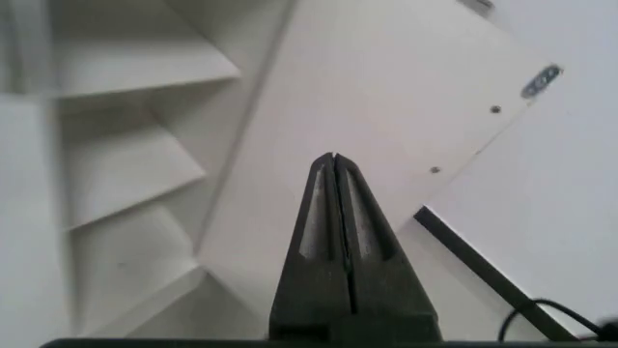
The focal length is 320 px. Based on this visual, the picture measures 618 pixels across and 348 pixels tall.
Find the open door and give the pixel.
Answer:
(387, 115)

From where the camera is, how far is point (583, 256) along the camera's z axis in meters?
0.86
